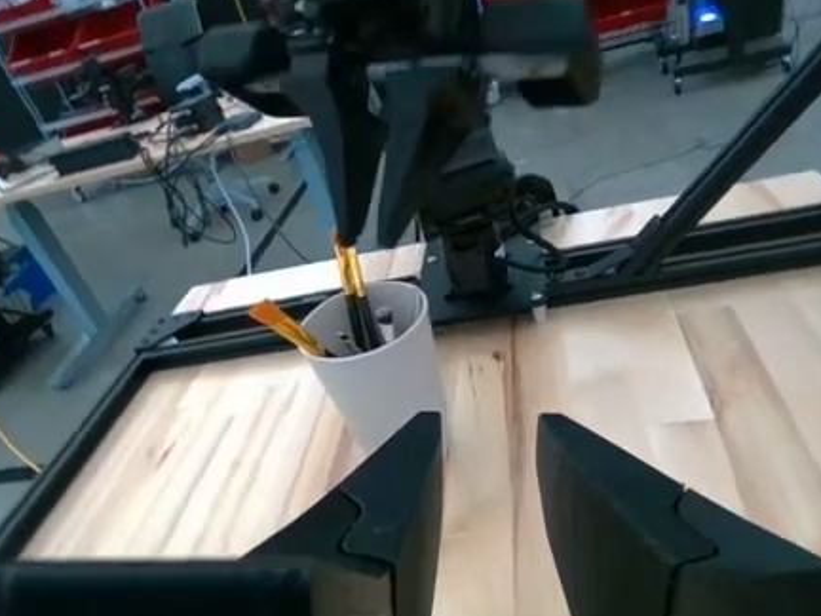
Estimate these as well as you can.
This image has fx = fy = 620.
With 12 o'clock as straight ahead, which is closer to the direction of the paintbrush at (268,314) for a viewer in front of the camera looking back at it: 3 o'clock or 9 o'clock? 3 o'clock
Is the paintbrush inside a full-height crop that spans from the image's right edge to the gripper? no
